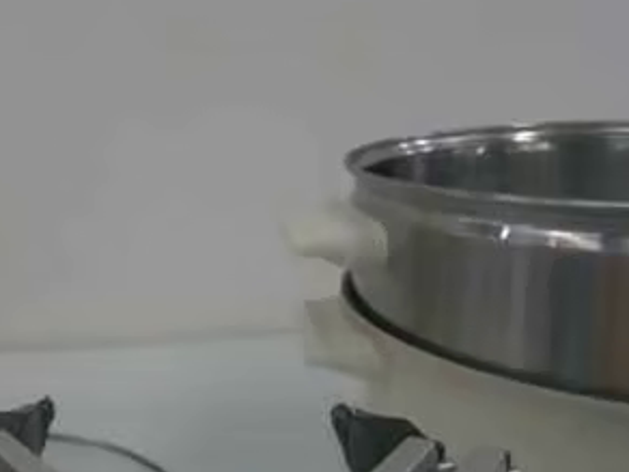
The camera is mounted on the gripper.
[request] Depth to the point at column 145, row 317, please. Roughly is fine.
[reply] 70 cm
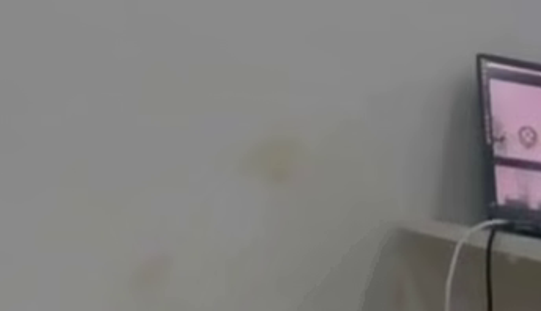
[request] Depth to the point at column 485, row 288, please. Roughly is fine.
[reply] 61 cm
